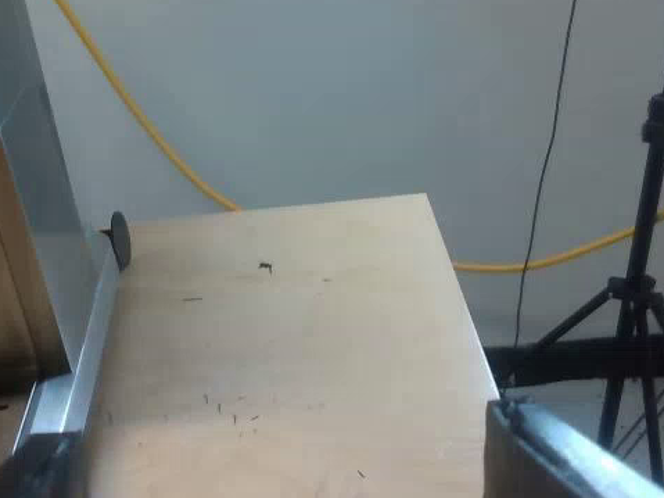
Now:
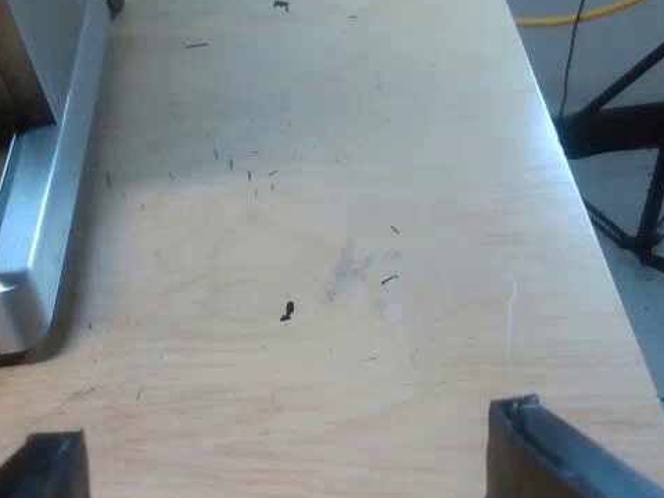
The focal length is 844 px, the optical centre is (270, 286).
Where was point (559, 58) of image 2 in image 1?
[511, 298]
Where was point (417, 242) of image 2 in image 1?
[381, 487]
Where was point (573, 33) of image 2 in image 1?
[521, 279]
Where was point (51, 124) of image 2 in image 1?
[68, 373]
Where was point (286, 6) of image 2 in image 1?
[269, 267]
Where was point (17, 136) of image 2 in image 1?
[37, 384]
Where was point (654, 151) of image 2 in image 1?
[604, 382]
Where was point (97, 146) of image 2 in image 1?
[101, 387]
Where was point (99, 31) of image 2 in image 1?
[109, 287]
